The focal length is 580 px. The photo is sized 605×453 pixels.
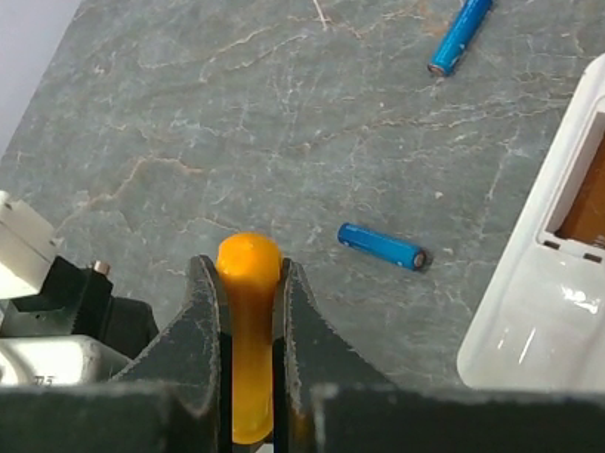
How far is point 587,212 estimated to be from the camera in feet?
0.659

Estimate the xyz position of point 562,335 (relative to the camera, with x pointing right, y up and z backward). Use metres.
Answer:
(0.081, -0.034, -0.188)

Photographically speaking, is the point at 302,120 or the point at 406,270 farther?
the point at 302,120

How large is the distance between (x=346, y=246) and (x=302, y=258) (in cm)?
2.7

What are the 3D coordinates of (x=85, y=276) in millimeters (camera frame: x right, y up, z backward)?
(-47, -11, -123)

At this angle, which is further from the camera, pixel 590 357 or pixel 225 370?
pixel 590 357

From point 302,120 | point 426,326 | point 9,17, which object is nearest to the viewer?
point 426,326

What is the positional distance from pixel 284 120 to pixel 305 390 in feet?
0.882

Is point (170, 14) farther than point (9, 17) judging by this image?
No

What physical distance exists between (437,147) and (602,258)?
95 millimetres

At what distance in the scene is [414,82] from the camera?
0.928ft

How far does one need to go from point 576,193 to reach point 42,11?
644 mm

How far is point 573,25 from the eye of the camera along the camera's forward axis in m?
0.241

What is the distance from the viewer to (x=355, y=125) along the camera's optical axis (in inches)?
11.75

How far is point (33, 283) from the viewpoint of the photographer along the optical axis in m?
0.111

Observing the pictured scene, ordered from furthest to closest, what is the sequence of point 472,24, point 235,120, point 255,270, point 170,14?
point 170,14, point 235,120, point 472,24, point 255,270

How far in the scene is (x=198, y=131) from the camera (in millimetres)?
385

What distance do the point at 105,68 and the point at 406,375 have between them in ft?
1.334

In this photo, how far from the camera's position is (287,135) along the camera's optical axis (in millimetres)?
329

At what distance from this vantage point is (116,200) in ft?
1.389

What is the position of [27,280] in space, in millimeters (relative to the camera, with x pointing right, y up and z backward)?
(-54, -11, -110)

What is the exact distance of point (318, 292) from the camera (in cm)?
27.9

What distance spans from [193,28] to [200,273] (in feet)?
1.134
